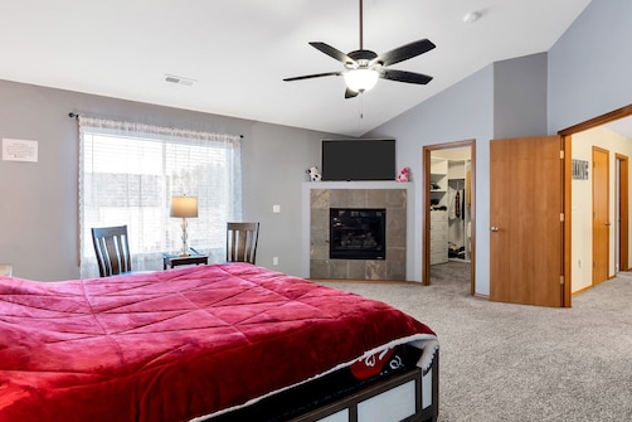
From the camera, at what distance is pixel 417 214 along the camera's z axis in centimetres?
552

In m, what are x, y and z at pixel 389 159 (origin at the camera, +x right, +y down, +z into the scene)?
(1.18, -0.84, 5.86)

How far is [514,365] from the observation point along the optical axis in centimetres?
284

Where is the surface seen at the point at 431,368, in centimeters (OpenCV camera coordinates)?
(63, 85, 207)

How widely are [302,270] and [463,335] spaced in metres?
2.91

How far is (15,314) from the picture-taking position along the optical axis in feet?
5.35

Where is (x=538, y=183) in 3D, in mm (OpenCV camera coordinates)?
(2616, -335, 4320)

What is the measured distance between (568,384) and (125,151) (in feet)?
15.3

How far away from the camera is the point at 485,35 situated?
12.5 feet

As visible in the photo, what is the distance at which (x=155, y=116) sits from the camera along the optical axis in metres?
4.48

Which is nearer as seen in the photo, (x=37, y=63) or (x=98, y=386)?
(x=98, y=386)

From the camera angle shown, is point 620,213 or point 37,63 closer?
point 37,63

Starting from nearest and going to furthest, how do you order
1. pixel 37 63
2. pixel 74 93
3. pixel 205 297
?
pixel 205 297
pixel 37 63
pixel 74 93

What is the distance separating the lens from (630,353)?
120 inches

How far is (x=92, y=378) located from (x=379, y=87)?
441cm

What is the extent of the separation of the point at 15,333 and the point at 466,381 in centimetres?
256

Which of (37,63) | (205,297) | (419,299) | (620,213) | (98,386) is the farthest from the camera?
(620,213)

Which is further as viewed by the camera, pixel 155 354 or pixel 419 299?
pixel 419 299

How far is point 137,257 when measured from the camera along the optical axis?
4385mm

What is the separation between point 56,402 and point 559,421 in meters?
2.46

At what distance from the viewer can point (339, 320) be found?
180 centimetres

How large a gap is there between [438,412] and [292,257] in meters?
3.80

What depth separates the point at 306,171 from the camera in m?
5.92
